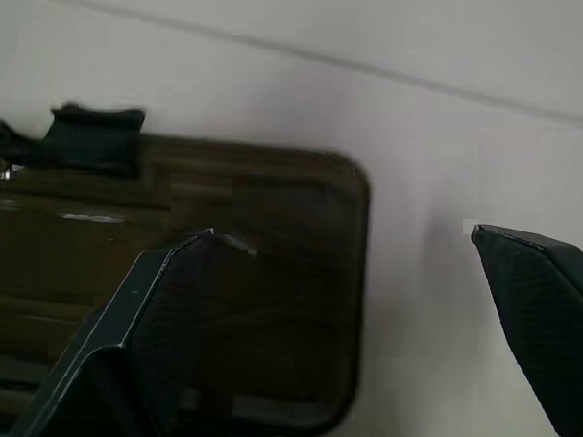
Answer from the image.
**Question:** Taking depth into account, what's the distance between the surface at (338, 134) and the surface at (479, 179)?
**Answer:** ~5.3 cm

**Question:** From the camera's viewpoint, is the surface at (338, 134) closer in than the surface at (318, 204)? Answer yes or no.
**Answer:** no

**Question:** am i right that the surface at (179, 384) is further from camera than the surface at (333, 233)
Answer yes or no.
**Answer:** no

